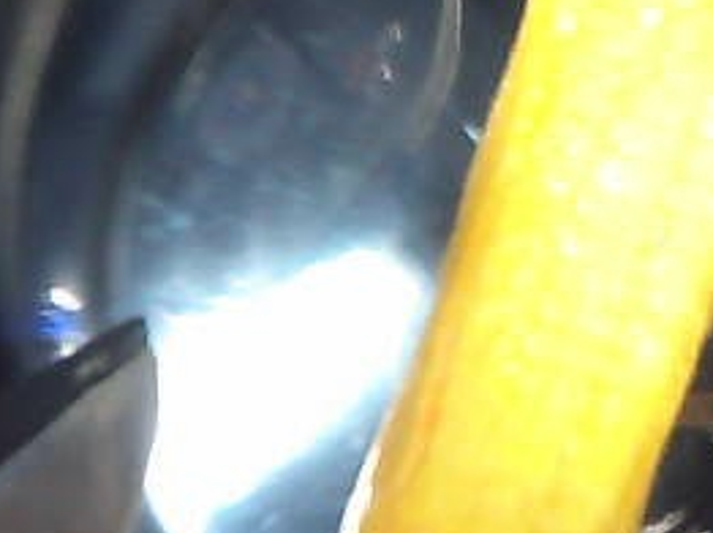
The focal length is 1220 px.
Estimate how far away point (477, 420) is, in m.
0.13
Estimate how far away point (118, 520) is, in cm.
11.9
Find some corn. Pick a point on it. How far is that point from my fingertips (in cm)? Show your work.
Where the fingertips would meet: pixel (510, 349), depth ≈ 13.4 cm
Corn: pixel (616, 281), depth ≈ 13.2 cm
Forward = object depth − fingertip depth = 13.2 − 13.4 = -0.2 cm
Right of the fingertips ≈ 1.1 cm
Down from the fingertips ≈ -0.8 cm
Straight-line distance = √(forward² + right² + down²) = √((-0.2)² + 1.1² + (-0.8)²) = 1.4 cm
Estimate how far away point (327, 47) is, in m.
0.19
